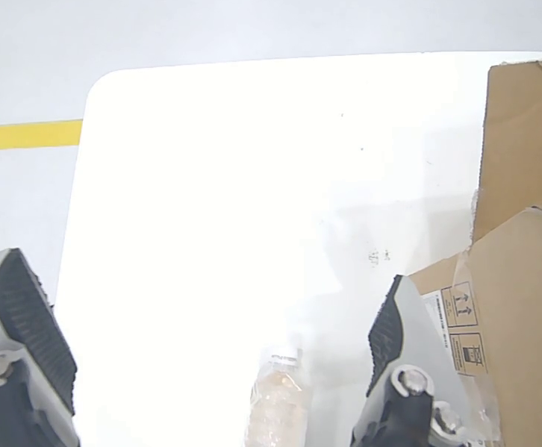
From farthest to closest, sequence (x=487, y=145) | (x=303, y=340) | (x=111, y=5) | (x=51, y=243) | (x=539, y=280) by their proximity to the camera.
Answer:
(x=111, y=5)
(x=51, y=243)
(x=303, y=340)
(x=487, y=145)
(x=539, y=280)

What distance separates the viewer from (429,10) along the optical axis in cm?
136.8

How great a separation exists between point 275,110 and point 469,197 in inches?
10.70

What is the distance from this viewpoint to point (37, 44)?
132.1 centimetres

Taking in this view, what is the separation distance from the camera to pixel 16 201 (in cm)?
112.4

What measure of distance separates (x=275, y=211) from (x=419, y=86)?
0.26 meters

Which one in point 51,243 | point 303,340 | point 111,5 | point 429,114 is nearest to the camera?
point 303,340

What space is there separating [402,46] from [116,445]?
55.83 inches

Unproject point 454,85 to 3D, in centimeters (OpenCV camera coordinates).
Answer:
(24.0, -18.1, 52.5)

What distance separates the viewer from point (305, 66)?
1.771 feet

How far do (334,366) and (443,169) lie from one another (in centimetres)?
28.1

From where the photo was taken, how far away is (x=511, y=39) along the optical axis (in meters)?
1.34

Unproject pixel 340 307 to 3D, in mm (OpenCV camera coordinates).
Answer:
(81, 99, 431)

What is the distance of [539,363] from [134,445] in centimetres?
38.6

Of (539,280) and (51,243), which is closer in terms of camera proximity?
(539,280)

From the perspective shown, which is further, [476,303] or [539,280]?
[476,303]

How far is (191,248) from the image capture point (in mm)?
453

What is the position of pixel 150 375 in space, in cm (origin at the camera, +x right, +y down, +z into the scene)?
(-14.2, 18.1, 39.4)

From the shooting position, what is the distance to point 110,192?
0.48m

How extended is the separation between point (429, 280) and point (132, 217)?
0.36 meters

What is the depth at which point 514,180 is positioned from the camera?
0.900ft

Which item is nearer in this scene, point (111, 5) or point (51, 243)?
point (51, 243)

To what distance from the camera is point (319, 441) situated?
0.38m
